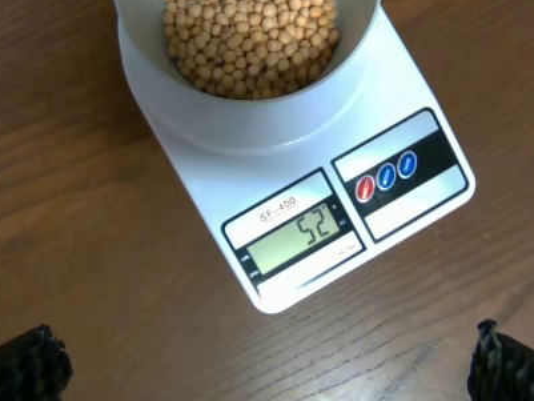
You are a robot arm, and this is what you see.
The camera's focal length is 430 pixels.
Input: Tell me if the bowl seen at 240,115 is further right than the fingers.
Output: nope
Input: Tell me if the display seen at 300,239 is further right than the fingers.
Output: yep
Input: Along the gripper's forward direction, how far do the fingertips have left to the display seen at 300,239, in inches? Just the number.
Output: 5.7
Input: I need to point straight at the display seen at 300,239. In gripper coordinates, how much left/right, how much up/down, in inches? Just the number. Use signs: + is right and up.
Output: [0.7, -2.2]
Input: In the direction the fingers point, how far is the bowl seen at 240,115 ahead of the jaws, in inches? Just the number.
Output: 5.3
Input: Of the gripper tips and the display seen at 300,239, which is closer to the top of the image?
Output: the display seen at 300,239
